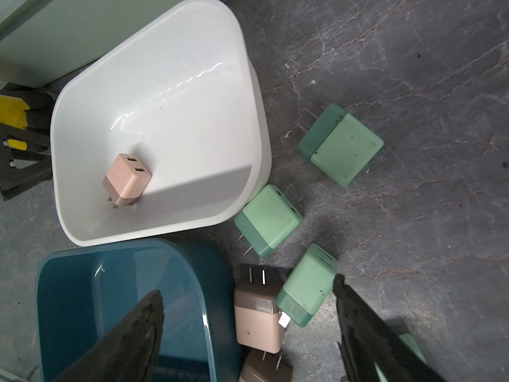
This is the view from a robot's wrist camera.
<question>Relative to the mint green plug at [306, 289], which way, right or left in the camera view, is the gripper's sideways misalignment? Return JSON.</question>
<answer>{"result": "left"}</answer>
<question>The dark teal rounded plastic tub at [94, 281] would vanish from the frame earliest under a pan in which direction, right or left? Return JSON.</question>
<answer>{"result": "right"}</answer>
